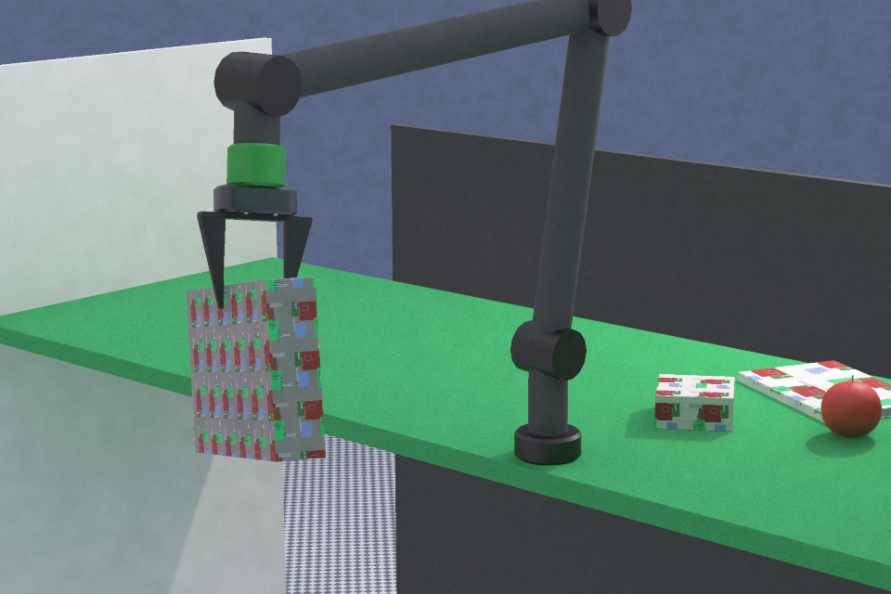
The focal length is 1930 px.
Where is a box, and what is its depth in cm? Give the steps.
Position in the image: (257, 370)
Opposite edges: (250, 282), (261, 460)
Apparent size = √((261 − 250)² + (460 − 282)²) = 178 px
True size ≈ 18.7 cm
Distance = focal length × true size / apparent size = 1930 × 18.7 / 178 = 202.8 cm
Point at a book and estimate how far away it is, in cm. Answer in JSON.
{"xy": [810, 384], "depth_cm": 280.2}
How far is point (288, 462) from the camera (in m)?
5.465
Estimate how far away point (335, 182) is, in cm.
582.5
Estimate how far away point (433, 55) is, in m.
2.263
